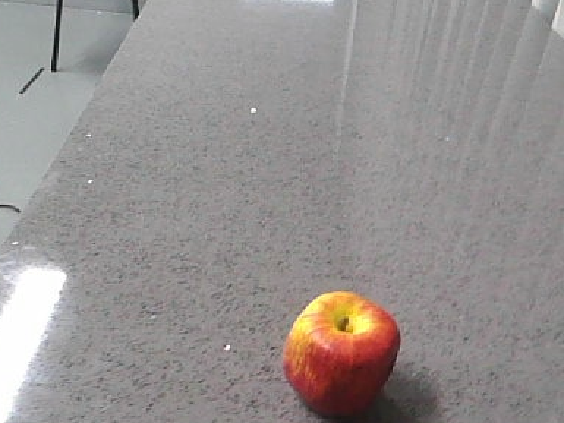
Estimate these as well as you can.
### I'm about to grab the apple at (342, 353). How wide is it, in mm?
Best guess: 66 mm.

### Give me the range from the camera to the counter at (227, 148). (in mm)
It's 752 mm away.

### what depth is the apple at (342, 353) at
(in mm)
About 418 mm from the camera.

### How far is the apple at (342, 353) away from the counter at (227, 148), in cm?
Somewhere around 40.0 cm.

